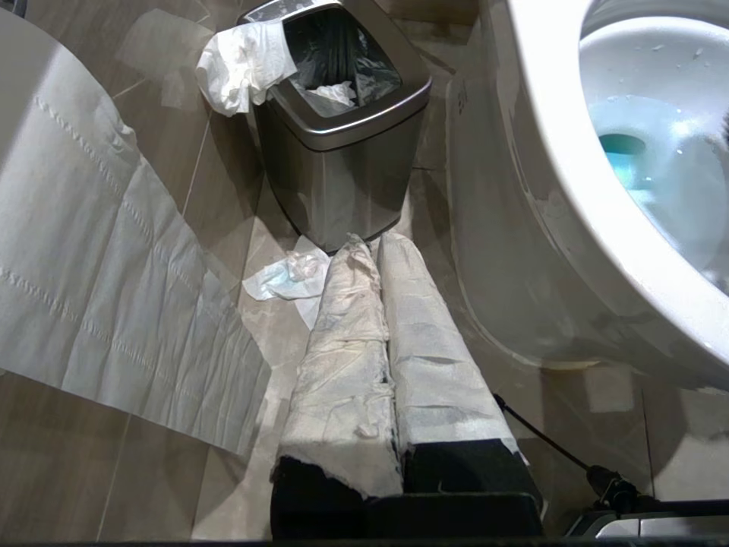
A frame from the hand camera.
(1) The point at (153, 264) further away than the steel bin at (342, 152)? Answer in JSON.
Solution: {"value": false}
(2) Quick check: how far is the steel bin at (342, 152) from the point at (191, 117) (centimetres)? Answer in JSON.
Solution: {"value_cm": 17.1}
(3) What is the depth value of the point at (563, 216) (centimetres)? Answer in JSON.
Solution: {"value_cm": 38.7}
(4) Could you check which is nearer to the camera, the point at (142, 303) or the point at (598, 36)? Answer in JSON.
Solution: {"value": "point at (142, 303)"}
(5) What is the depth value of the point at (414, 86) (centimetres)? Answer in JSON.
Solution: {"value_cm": 56.5}
